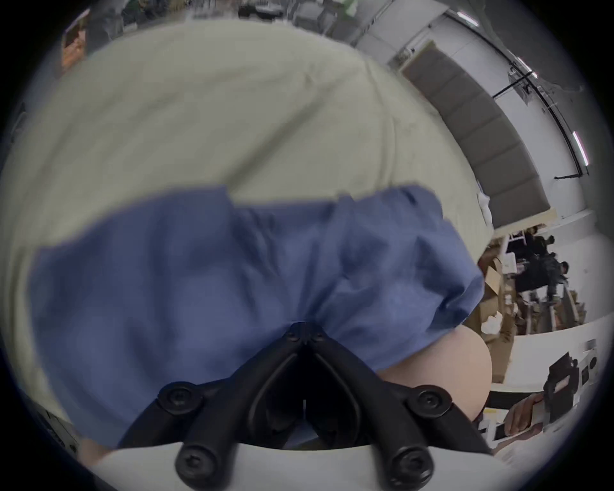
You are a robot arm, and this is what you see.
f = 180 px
The distance from the camera to the spot at x=419, y=117 is 428mm.
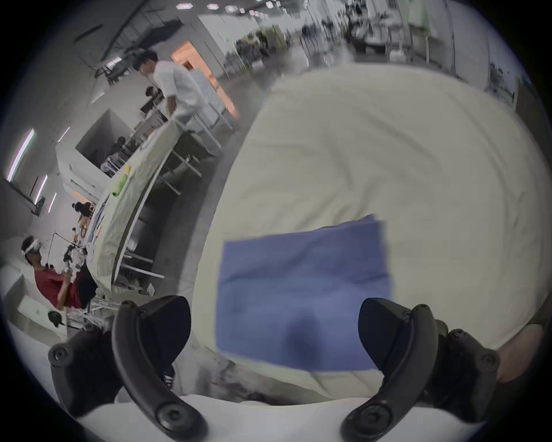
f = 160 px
The distance from the camera to the spot at x=275, y=261 is 237mm.
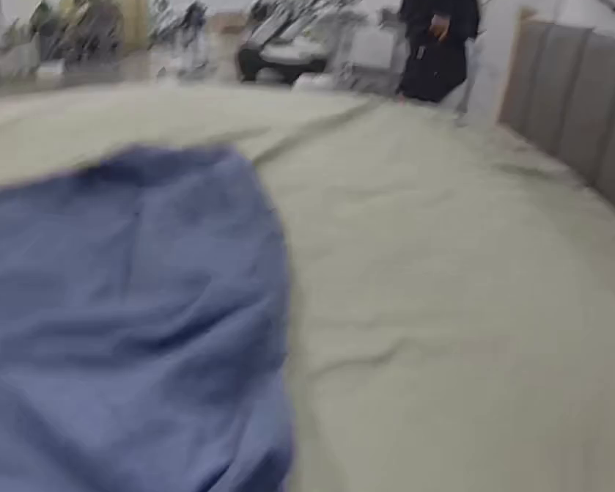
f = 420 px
The distance from the camera to the spot at x=513, y=389 is 248mm.
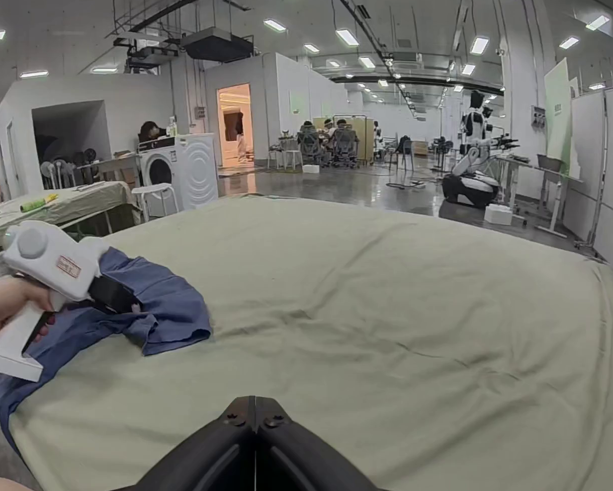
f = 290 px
The distance from the camera to the spot at x=282, y=338 is 347mm.
